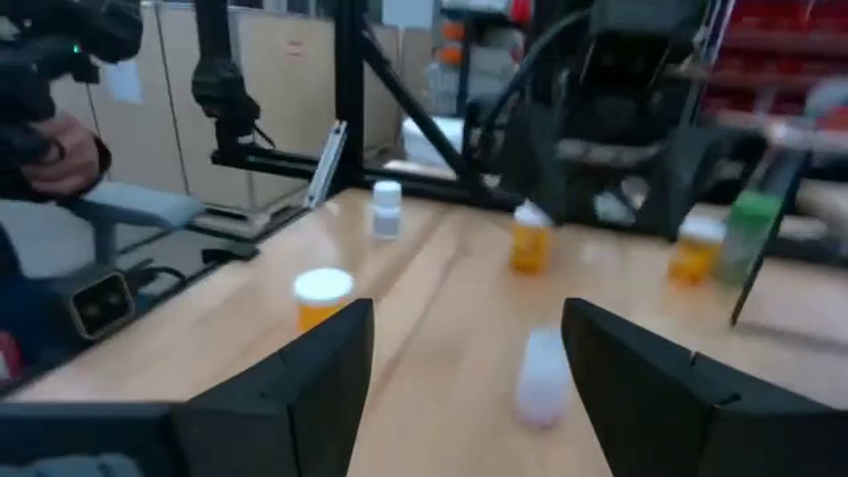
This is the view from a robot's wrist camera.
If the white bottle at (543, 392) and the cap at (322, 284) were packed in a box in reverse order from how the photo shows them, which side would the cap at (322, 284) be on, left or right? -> Right.
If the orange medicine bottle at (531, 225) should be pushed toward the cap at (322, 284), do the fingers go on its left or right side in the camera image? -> Right.
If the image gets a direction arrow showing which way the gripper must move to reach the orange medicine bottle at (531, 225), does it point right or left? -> Right.
